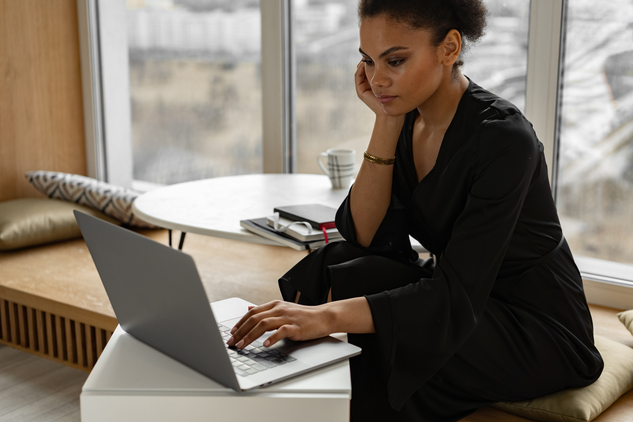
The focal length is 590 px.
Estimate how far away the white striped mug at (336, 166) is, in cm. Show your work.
Edge pixels: (336, 148), (336, 188)
Actual size ≈ 13.1 cm
Size in the image = 188 − 148 = 40 px
Distance from the camera = focal length × actual size / size in the image = 590 × 13.1 / 40 = 193.2 cm
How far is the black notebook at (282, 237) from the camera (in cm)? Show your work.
Edge pixels: (241, 220), (310, 247)
Actual size ≈ 17.2 cm
Size in the image = √((310 − 241)² + (247 − 220)²) = 74 px
Distance from the camera = focal length × actual size / size in the image = 590 × 17.2 / 74 = 137.1 cm
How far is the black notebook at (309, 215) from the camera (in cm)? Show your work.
Edge pixels: (276, 207), (332, 222)
Actual size ≈ 14.5 cm
Size in the image = √((332 − 276)² + (222 − 207)²) = 58 px
Distance from the camera = focal length × actual size / size in the image = 590 × 14.5 / 58 = 147.5 cm
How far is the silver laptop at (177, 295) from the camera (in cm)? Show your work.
Edge pixels: (74, 214), (342, 360)
Actual size ≈ 39.6 cm
Size in the image = √((342 − 74)² + (360 − 214)²) = 305 px
Distance from the camera = focal length × actual size / size in the image = 590 × 39.6 / 305 = 76.6 cm
